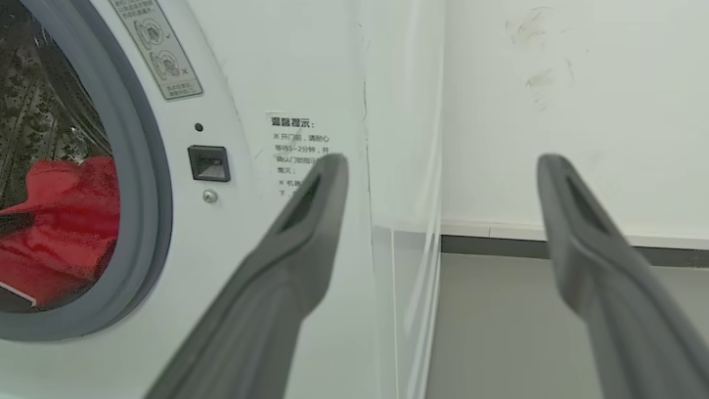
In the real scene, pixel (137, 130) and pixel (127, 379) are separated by 9.0 inches, point to point.
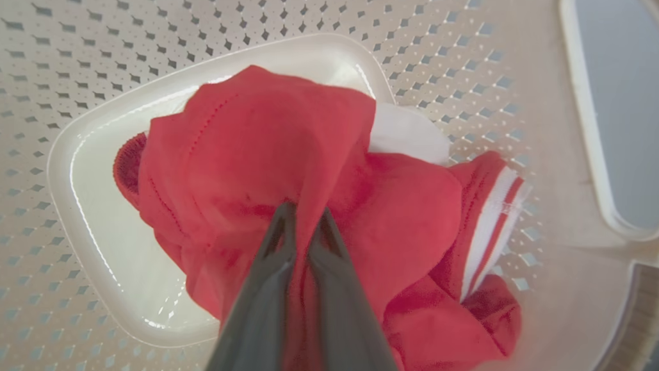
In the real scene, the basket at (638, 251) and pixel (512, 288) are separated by 2.7 inches, point to point.
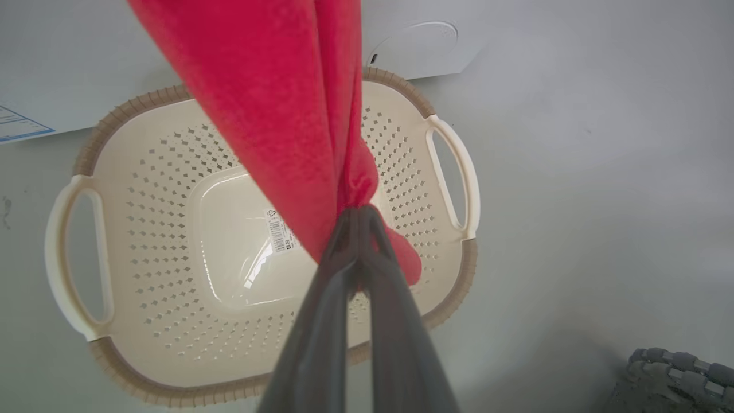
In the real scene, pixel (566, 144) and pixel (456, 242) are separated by 13.3 inches, point to point.
